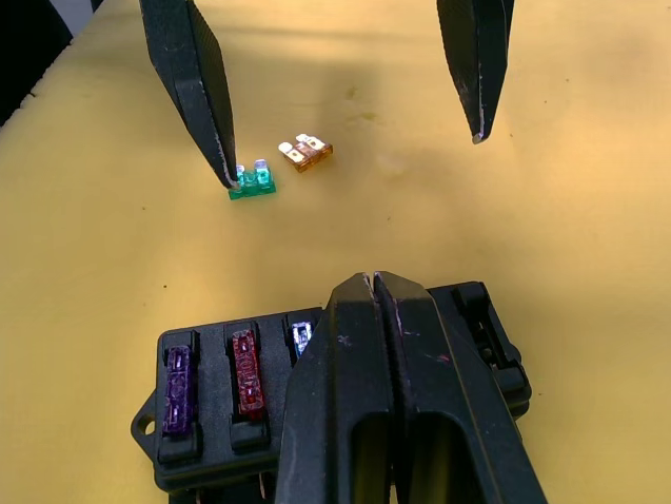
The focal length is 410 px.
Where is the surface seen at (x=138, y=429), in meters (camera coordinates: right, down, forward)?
(-0.052, 0.047, 0.107)

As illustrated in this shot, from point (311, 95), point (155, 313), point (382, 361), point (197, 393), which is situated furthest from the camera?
point (311, 95)

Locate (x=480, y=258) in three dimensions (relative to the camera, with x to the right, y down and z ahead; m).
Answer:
(0.049, 0.002, 0.138)

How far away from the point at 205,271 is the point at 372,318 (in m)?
0.082

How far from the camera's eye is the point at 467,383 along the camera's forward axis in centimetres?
6.2

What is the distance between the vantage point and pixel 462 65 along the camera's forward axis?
0.114 metres

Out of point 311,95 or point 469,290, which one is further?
point 311,95

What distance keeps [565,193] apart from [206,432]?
5.72 inches

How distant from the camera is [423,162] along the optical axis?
0.163m

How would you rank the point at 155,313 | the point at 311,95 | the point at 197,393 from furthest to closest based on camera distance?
the point at 311,95
the point at 155,313
the point at 197,393

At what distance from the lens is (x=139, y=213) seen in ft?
0.503

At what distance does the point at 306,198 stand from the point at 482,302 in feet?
0.247

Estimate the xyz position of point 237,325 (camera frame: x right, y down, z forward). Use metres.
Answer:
(-0.025, 0.019, 0.103)

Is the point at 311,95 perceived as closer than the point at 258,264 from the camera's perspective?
No

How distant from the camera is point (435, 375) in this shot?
0.201 ft

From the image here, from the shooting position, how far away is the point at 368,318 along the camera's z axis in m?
0.074

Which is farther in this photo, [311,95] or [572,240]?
[311,95]

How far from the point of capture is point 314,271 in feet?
0.452

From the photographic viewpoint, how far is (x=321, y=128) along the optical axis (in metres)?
0.176

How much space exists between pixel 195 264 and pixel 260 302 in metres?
0.028

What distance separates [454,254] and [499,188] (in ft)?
0.120

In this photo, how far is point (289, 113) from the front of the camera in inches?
7.13

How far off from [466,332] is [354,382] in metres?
0.058
